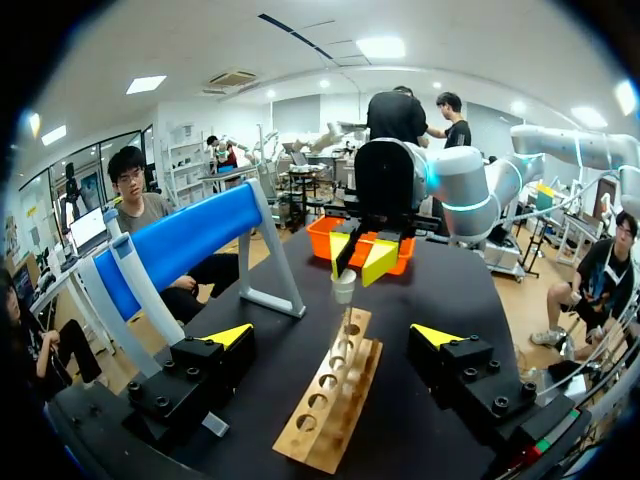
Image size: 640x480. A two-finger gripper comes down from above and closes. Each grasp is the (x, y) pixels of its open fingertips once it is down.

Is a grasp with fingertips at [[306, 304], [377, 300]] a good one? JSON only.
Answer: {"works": true}

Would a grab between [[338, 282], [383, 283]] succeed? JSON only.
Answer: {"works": false, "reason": "misses"}

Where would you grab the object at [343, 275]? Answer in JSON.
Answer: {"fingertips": [[319, 301], [365, 303]]}

